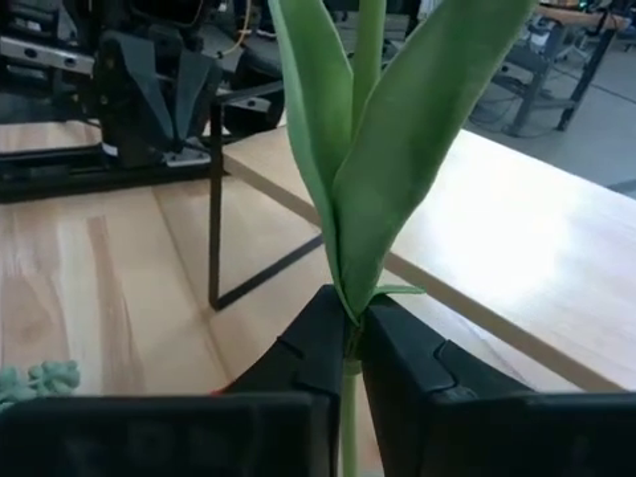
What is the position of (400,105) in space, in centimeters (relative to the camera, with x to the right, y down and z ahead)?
(1.7, -2.8, 8.9)

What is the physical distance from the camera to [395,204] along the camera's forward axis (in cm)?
9.6

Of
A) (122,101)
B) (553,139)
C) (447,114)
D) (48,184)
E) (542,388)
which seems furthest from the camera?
(553,139)

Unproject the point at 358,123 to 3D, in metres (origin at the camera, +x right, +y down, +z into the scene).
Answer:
(0.009, -0.025, 0.093)

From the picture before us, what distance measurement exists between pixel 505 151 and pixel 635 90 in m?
4.796

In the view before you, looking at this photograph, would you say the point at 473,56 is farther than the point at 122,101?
No

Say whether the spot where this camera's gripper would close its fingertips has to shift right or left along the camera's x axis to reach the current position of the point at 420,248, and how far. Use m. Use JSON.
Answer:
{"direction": "right", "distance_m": 0.042}

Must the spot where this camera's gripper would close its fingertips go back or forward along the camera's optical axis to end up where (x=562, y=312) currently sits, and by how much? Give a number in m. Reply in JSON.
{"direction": "forward", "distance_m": 0.091}

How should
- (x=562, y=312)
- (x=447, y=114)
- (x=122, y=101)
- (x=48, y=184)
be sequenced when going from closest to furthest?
(x=447, y=114), (x=562, y=312), (x=122, y=101), (x=48, y=184)

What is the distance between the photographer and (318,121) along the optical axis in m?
0.098

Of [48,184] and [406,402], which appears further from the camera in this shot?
[48,184]

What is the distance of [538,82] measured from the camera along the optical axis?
290.7 centimetres

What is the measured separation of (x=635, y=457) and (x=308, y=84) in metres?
0.085

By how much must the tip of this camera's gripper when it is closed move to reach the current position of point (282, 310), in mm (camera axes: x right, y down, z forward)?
(-41, 44, 260)

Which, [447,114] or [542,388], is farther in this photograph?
[542,388]

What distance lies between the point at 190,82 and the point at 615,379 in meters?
0.263

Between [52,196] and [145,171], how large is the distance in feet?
0.310

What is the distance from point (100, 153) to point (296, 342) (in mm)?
477

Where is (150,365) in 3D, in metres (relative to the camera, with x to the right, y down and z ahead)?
(-0.120, 0.091, 0.310)

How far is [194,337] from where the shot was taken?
1.095ft

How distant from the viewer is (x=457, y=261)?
0.218 metres

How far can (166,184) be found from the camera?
0.489m

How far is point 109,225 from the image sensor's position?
420 mm

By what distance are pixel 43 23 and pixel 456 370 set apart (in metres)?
0.299

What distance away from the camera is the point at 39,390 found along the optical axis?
0.223 m

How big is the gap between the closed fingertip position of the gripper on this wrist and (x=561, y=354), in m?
0.121

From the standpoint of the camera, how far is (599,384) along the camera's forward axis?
0.576 feet
